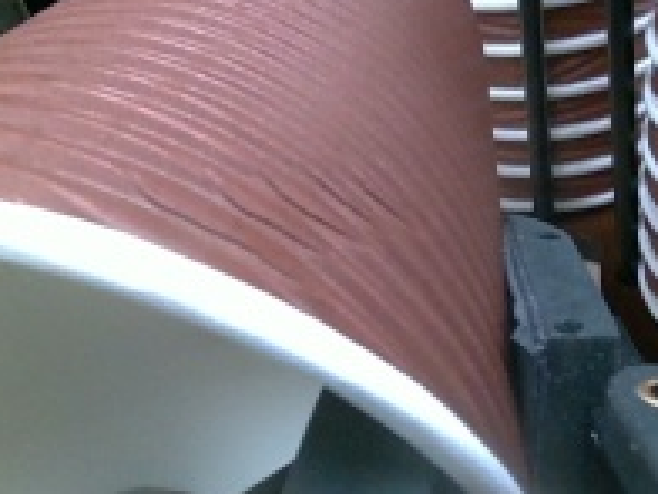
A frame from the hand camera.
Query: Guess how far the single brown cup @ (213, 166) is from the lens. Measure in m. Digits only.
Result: 0.063
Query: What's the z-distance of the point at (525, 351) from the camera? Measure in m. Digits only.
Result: 0.077
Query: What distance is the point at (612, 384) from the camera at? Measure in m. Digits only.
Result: 0.070
